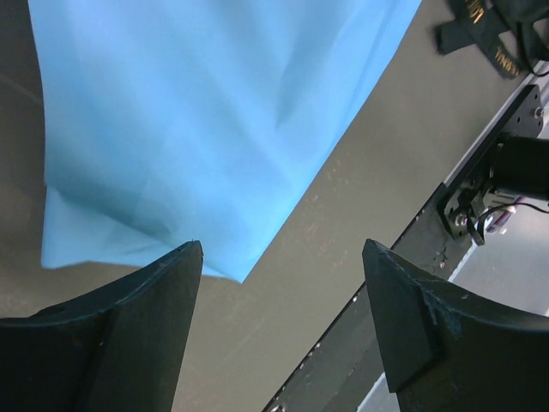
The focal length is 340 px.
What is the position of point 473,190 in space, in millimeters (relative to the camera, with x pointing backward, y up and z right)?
(-359, 17, 210)

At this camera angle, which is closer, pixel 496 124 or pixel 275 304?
pixel 275 304

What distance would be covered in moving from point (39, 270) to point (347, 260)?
220mm

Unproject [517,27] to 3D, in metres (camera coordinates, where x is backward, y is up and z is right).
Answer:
(-0.340, 0.184, 0.245)

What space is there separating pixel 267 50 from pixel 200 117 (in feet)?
0.136

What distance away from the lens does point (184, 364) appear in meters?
0.225

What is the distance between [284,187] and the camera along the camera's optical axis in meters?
0.188

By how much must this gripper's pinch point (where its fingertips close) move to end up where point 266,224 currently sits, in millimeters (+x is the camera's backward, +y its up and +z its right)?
(-44, 9, -8)

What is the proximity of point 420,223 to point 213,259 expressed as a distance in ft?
0.763

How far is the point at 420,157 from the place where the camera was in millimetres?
310

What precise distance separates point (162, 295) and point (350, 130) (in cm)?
19.3

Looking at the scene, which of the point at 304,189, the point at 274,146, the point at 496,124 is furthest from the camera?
the point at 496,124

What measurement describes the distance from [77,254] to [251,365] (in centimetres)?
16.6

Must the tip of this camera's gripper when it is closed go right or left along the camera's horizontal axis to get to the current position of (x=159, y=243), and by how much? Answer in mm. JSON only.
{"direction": "left", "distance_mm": 62}

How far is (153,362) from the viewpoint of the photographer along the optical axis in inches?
3.80

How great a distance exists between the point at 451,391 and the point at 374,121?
22.2 centimetres

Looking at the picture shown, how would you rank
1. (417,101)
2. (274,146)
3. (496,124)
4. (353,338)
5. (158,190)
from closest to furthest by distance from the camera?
(158,190) → (274,146) → (417,101) → (353,338) → (496,124)

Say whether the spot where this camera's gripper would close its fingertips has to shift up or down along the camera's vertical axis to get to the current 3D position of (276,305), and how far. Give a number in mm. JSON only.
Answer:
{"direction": "down", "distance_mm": 58}

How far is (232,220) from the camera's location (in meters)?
0.179

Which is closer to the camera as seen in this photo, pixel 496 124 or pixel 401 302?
pixel 401 302

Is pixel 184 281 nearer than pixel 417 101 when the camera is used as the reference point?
Yes

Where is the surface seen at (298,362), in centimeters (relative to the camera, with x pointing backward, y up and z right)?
(-29.1, -13.6, 1.7)

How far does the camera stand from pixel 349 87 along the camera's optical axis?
0.591 feet

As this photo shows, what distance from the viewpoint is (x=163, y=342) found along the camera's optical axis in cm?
10.5

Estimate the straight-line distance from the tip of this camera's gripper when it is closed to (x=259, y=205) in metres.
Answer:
0.041

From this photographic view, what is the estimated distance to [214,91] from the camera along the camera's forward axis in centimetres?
13.9

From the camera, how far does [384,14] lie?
17.1cm
